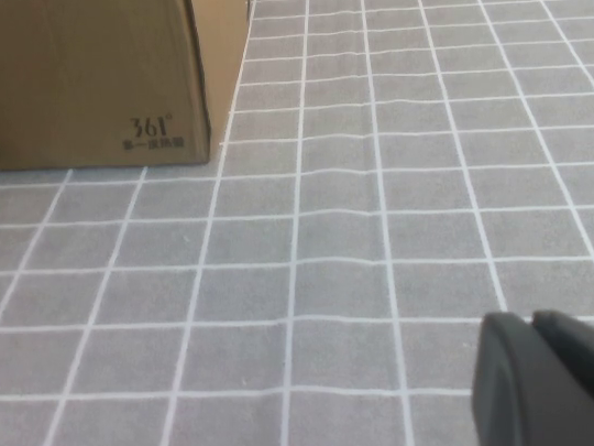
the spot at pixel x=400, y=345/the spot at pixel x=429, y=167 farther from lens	spot at pixel x=429, y=167
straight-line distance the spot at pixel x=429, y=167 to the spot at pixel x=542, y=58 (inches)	6.3
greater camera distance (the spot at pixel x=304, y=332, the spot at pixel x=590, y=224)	spot at pixel x=590, y=224
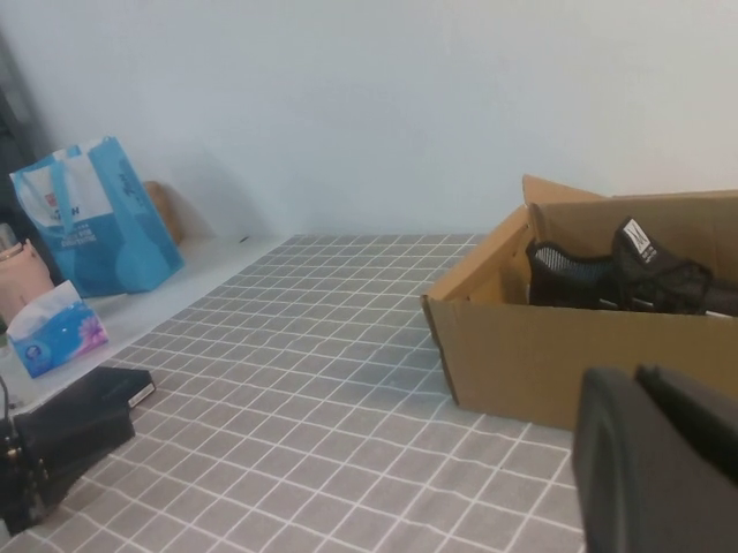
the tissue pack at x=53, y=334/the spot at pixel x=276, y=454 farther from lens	tissue pack at x=53, y=334
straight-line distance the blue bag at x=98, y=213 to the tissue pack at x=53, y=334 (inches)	10.6
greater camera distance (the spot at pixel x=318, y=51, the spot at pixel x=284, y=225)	spot at pixel x=284, y=225
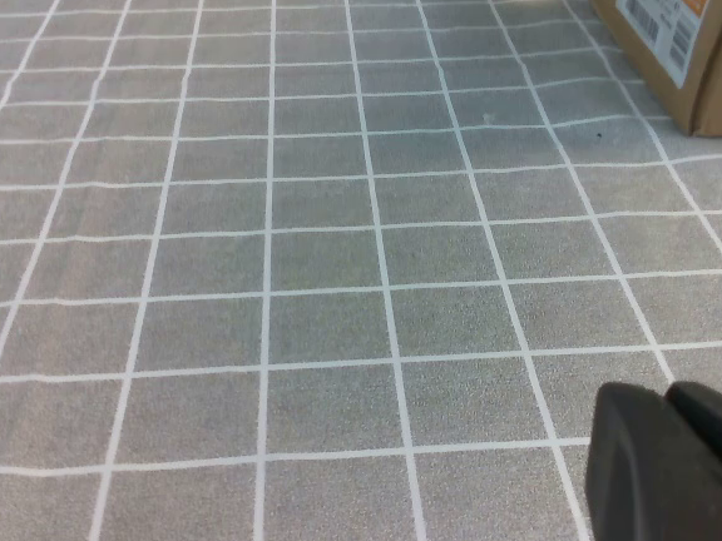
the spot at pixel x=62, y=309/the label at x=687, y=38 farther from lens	label at x=687, y=38
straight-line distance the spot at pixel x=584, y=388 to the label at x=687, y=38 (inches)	8.0
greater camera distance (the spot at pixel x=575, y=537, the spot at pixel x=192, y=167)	spot at pixel x=192, y=167
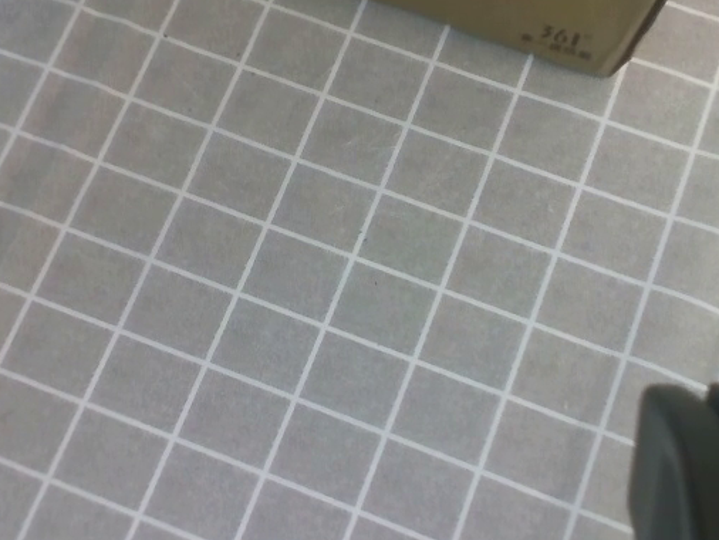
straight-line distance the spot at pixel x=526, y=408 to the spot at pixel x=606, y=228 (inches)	4.0
